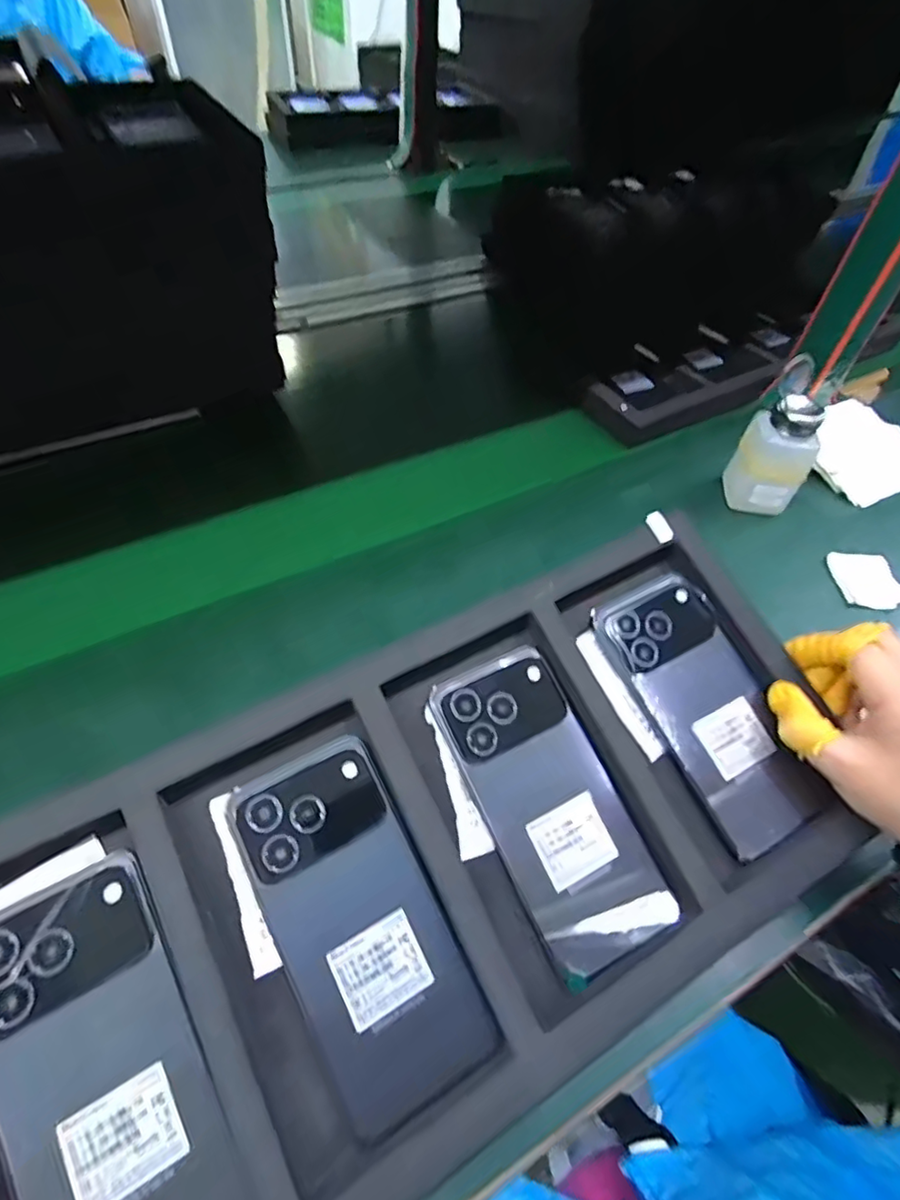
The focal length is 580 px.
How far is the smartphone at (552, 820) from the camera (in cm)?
31.1
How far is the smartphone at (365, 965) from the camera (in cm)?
27.6
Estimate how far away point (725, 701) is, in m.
0.33
